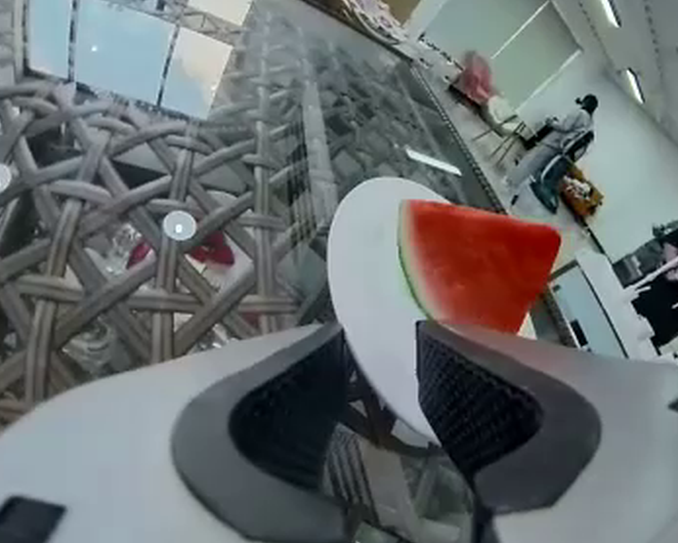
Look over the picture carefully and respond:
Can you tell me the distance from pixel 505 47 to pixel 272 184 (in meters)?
5.19

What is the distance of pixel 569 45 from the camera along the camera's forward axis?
302.8cm

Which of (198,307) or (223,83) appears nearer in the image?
(198,307)

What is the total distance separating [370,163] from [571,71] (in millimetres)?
6044

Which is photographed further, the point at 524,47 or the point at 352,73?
the point at 524,47

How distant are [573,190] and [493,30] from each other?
9.582ft

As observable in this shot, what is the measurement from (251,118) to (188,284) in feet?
0.36

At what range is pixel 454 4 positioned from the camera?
258.5 centimetres

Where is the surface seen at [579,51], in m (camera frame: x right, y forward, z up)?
(4.172, 3.092, 3.543)

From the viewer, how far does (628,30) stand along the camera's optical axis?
1.71 meters

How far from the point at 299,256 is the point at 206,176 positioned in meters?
0.06

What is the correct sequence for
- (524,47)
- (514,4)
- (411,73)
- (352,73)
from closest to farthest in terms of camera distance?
(352,73) < (411,73) < (514,4) < (524,47)

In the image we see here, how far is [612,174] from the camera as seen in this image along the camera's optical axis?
345.3 cm

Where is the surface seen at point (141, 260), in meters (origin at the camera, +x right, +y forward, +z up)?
(-0.070, 0.100, 0.000)

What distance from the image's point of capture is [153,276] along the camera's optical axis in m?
0.10

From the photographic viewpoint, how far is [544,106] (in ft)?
12.93

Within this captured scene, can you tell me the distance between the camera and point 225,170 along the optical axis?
135 mm

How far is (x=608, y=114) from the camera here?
3.18 metres

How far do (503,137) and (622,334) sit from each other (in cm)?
394.4

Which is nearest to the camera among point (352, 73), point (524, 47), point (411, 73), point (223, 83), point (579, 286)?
point (223, 83)

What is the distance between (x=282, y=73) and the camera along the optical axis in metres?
0.20

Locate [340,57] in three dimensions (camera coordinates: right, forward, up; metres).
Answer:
(-0.004, 0.262, 0.227)

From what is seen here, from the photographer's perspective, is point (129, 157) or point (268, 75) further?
point (268, 75)
